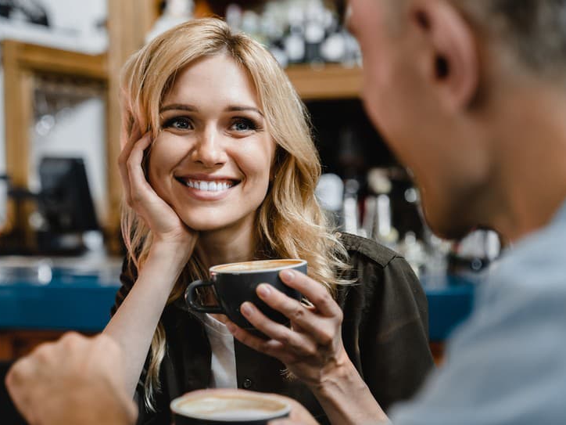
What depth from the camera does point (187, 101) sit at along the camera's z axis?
1251 millimetres

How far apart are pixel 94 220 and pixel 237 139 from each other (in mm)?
2567

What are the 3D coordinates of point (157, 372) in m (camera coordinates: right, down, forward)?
(-0.22, 0.28, 1.25)

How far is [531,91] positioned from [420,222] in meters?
2.49

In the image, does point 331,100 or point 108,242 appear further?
point 108,242

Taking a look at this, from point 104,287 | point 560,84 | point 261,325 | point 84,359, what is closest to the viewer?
point 560,84

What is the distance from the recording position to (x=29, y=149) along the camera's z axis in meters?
4.33

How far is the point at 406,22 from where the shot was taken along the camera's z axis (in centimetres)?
57

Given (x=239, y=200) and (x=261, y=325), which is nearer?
(x=261, y=325)

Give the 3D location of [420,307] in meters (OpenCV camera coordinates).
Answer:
(0.25, 0.17, 1.30)

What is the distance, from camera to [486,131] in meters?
0.54

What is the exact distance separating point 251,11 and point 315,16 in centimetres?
41

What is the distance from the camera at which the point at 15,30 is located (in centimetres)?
445

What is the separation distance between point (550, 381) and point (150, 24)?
3.52 m

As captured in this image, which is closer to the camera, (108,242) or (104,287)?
(104,287)

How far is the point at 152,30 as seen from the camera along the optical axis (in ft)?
10.8

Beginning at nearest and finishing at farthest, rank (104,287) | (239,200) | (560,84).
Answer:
1. (560,84)
2. (239,200)
3. (104,287)

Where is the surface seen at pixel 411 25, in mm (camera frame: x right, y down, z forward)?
(101, -148, 568)

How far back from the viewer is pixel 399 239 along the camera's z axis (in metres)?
3.03

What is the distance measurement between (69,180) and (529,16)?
329cm

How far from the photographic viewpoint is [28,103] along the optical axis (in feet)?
13.9

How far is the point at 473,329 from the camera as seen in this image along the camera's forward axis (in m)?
0.46

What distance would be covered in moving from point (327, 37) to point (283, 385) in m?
2.49
